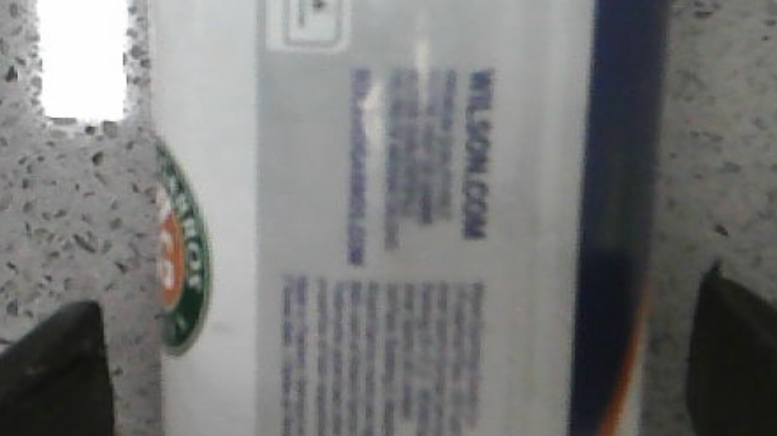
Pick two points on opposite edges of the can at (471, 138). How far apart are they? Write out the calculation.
Physical span: about 5.3 cm
Endpoints: (159, 138), (654, 138)
Apparent span = 654 - 159 = 495 px
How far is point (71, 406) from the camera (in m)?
0.10
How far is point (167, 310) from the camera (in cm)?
9.7
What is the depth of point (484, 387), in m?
0.09
